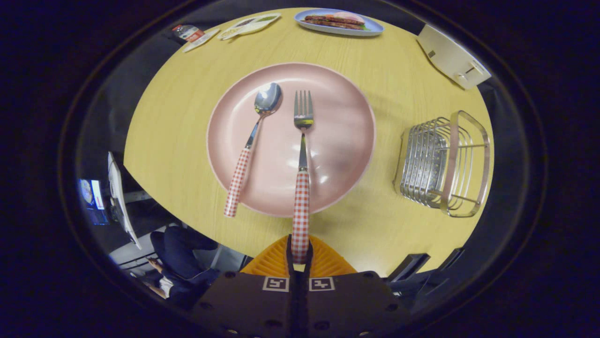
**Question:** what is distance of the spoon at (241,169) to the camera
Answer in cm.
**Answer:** 16

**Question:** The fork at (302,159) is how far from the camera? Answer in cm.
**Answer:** 15

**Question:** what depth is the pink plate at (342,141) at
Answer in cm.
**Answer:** 17

